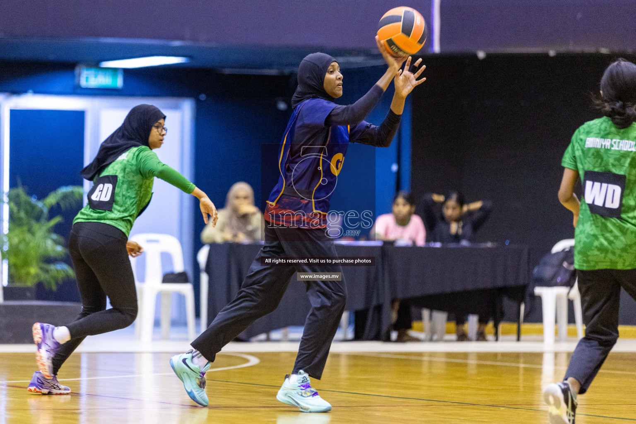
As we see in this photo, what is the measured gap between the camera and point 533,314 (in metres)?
21.0

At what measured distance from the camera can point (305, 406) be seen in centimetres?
760

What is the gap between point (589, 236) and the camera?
657 cm

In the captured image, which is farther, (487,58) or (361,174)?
(487,58)

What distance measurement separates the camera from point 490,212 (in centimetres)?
1942

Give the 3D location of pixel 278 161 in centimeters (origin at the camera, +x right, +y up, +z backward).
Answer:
(-23, 29, -979)

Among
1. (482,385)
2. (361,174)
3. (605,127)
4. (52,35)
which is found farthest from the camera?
(52,35)

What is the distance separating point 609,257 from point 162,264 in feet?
56.0

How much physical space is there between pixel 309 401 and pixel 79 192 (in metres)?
13.8

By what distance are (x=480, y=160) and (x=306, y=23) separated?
4115mm

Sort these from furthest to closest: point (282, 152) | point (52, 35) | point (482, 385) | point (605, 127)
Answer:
point (52, 35) → point (482, 385) → point (282, 152) → point (605, 127)

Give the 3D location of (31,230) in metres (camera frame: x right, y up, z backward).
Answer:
(-3.36, -0.21, -20.03)

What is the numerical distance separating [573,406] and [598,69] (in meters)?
15.4

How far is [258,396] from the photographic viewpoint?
8.78 metres

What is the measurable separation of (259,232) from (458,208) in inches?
104

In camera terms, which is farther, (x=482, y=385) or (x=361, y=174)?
(x=361, y=174)

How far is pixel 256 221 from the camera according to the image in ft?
56.9

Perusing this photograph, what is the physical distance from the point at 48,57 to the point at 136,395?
1415 centimetres

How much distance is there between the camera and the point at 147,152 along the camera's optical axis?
28.0 feet

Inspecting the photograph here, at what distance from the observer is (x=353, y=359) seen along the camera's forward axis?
13.5 metres

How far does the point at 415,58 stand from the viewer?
822 inches

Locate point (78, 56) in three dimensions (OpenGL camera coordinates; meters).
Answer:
(-3.05, 1.99, -21.84)

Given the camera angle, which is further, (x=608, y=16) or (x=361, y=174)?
(x=608, y=16)
